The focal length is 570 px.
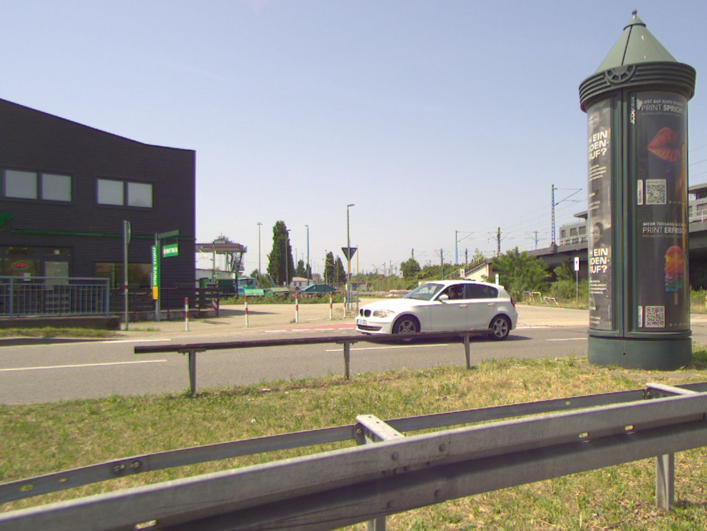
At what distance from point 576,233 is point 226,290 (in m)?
42.9

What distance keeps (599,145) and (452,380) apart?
424 centimetres

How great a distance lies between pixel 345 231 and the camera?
6230cm

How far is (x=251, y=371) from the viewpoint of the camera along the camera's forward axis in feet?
28.4

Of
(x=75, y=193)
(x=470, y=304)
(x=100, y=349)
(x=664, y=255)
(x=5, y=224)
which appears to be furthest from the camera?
(x=75, y=193)

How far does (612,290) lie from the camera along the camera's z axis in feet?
27.4

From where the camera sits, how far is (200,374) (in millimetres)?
8478

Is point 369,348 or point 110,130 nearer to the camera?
point 369,348

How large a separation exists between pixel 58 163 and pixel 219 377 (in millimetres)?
19793

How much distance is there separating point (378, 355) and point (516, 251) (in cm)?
5522

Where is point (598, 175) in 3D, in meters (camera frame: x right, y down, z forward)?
(3.83, -1.34, 8.57)

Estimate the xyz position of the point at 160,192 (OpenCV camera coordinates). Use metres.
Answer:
(-8.55, -3.11, 26.45)

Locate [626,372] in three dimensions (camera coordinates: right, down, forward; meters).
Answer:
(3.82, 1.43, 7.61)

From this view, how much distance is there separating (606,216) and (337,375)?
4.69m

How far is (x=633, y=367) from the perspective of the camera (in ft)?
25.8

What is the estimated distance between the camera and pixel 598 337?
8.42 m

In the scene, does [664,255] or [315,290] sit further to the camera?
[315,290]

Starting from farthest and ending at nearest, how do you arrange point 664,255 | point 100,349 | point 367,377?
point 100,349 > point 664,255 > point 367,377

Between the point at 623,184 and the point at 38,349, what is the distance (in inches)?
415

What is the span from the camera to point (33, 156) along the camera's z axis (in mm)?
23746

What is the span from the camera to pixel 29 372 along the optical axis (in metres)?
8.48

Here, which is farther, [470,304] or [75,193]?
[75,193]

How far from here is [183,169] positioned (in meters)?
27.0
